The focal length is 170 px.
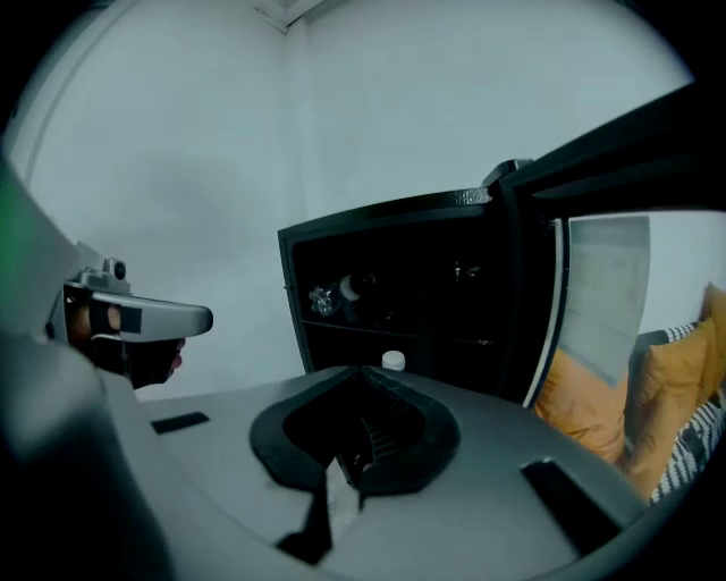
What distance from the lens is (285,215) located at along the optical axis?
68.8cm

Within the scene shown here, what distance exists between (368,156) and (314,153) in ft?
0.799

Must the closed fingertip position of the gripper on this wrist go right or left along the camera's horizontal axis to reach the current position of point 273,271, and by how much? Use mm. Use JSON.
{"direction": "left", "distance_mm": 356}

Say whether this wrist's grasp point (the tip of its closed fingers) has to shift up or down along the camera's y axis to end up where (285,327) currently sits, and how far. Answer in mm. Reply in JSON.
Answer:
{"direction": "down", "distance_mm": 128}

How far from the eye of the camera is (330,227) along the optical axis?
243 mm

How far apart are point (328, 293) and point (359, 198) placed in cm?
41.6

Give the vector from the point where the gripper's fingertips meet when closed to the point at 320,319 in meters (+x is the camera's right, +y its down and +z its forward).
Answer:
(-0.071, 0.009, 0.196)

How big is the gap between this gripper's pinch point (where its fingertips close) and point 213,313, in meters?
0.576

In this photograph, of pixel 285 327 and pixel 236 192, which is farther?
pixel 285 327

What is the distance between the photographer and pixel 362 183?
1.787ft

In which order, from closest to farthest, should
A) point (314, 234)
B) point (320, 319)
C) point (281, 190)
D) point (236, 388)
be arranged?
point (314, 234) < point (320, 319) < point (236, 388) < point (281, 190)

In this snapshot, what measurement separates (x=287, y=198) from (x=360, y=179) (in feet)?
1.132

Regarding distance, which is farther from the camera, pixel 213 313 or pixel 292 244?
pixel 213 313

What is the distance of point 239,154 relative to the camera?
472 mm

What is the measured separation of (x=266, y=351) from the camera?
0.596m

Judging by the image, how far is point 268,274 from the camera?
624mm

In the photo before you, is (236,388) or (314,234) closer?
(314,234)

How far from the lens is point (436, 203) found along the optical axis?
17.6 cm

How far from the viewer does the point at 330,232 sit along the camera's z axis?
245mm

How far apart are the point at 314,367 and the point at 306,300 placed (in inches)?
5.86

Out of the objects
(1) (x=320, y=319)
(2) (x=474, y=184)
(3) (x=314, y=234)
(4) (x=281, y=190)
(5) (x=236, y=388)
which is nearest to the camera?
(3) (x=314, y=234)

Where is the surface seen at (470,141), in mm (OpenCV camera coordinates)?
(316, -426, 366)

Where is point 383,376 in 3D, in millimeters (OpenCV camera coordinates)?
(12, 52, 91)

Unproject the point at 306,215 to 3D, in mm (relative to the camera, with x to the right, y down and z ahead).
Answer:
(-230, -286, 649)

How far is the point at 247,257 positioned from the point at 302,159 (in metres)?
0.459

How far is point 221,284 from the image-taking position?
1.529ft

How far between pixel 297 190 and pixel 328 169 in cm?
15.9
